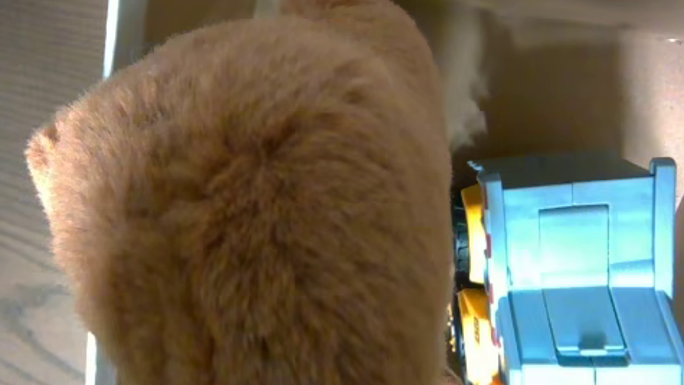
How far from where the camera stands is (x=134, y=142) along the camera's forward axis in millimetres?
71

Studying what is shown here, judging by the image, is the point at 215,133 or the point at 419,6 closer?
the point at 215,133

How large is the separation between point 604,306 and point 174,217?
12.4 cm

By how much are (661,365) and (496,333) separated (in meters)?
0.041

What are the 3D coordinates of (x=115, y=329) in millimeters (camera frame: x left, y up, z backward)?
(34, -21, -68)

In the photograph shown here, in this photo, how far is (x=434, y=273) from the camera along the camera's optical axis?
0.246 ft

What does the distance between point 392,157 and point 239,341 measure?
35mm

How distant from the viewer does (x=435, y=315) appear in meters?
0.074

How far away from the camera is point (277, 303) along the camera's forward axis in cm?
6.4

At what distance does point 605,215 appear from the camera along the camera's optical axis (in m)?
0.135

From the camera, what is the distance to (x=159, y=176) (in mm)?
69

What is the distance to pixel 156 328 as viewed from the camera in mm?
66

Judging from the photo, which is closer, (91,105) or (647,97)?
(91,105)

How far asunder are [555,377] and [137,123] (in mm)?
127

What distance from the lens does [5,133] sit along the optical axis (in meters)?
0.221

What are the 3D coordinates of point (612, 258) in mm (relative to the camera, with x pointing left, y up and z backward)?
(-74, -18, -138)

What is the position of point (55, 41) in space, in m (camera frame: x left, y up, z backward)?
(0.135, 0.072, -0.205)

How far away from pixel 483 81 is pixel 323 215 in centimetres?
14.4

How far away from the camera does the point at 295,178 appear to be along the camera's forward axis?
0.068 metres

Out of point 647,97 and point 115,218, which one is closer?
point 115,218

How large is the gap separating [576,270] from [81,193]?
0.424ft
